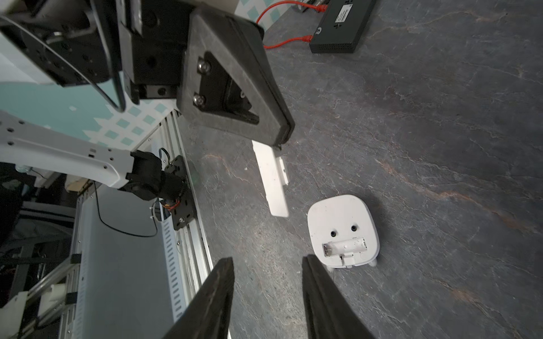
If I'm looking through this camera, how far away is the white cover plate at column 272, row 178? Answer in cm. The depth is 12.3 centimetres.
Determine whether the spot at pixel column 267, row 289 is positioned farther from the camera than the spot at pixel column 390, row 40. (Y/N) N
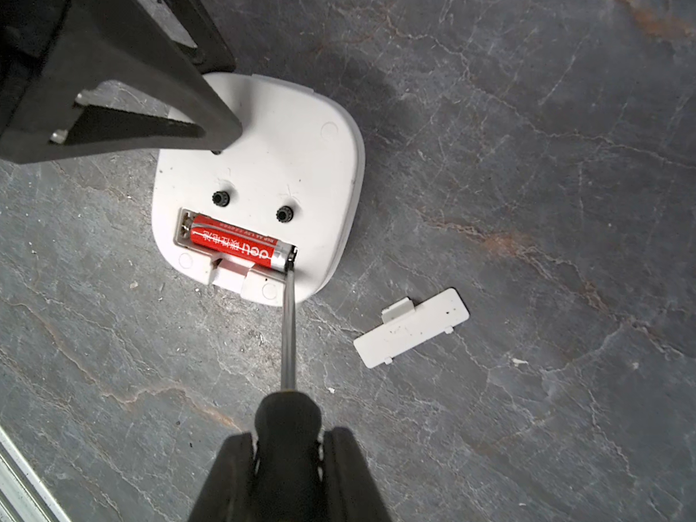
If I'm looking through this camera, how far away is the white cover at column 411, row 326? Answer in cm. The depth is 20.6 centimetres.
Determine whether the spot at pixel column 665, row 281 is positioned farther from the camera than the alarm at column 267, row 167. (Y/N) Y
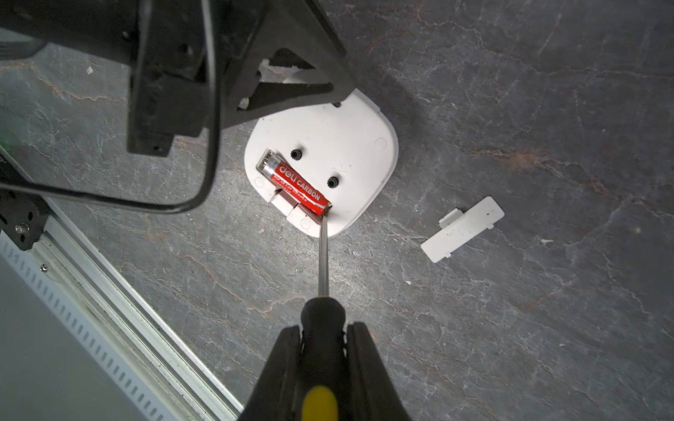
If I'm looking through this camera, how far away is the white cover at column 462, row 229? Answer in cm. The depth is 19.1 centimetres.
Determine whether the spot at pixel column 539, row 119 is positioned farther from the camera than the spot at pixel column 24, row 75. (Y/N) N
